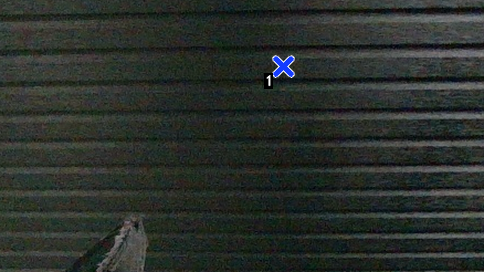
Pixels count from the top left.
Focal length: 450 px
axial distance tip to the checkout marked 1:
19 cm
